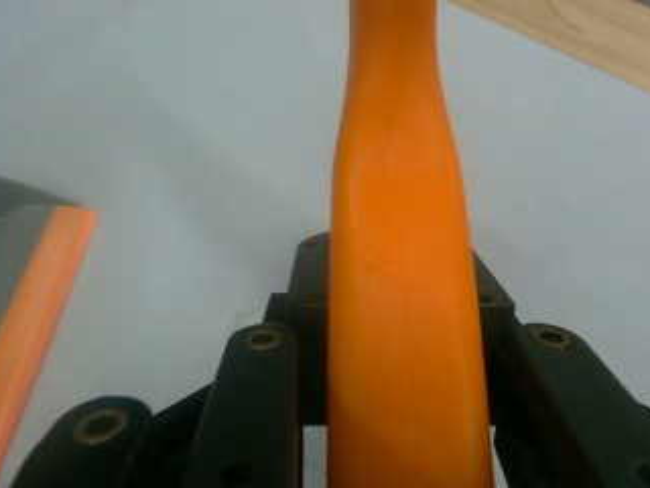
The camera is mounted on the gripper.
Operator: Of the surface at 360,399 and the surface at 41,167, which is a longer way from the camera?
A: the surface at 360,399
B: the surface at 41,167
Robot: B
Operator: Of the surface at 47,407 and the surface at 244,373, which is a longer way from the camera?
A: the surface at 47,407
B: the surface at 244,373
Robot: A
Operator: Of the surface at 354,413 and the surface at 198,383, which is a longer way from the camera?
A: the surface at 198,383
B: the surface at 354,413
Robot: A
Operator: Find the distance between the surface at 395,102 and the camera.
A: 8.6 cm
B: 5.7 cm
Robot: A
Operator: what's the real distance the surface at 198,383 to the surface at 47,407
A: 11.3 cm
B: 1.2 cm
C: 2.5 cm
D: 5.3 cm
Robot: D
